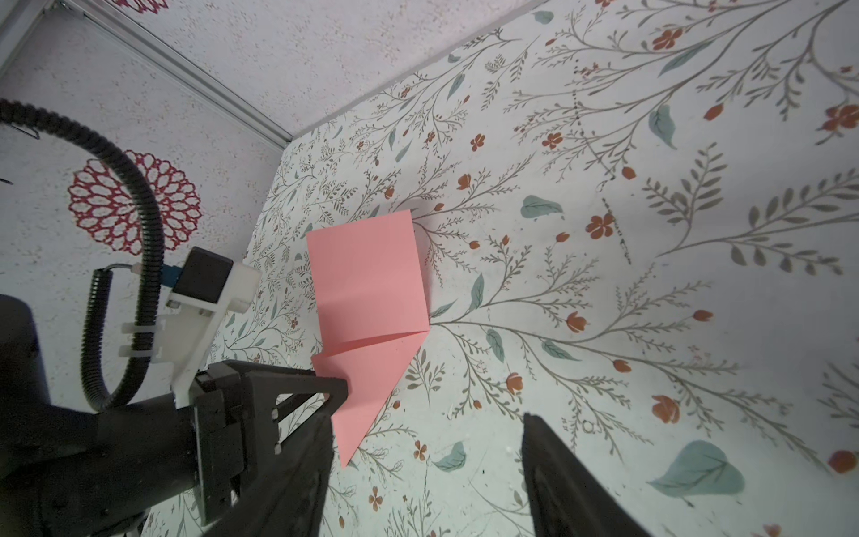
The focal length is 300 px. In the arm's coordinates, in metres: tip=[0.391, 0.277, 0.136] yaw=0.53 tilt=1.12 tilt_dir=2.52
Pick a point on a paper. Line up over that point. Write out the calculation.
Paper: at (365, 263)
Spot straight below the gripper: (552, 433)
Error right in the picture ≈ -0.120 m
Error up in the picture ≈ 0.124 m
Picture right, in the arm's axes = (cos(yaw), sin(yaw)) = (cos(0.53), sin(0.53)) = (0.863, 0.506)
Picture up, in the arm's axes = (-sin(yaw), cos(yaw)) = (-0.506, 0.863)
Move = error right × picture right + error up × picture up = -0.120 × (0.863, 0.506) + 0.124 × (-0.506, 0.863) = (-0.166, 0.046) m
New position = tip + move = (0.391, 0.277) + (-0.166, 0.046) = (0.225, 0.323) m
Length of the move = √((-0.166)² + 0.046²) = 0.172 m
Lined up to begin with (within 0.02 m)? 0.172 ≥ 0.02, so no
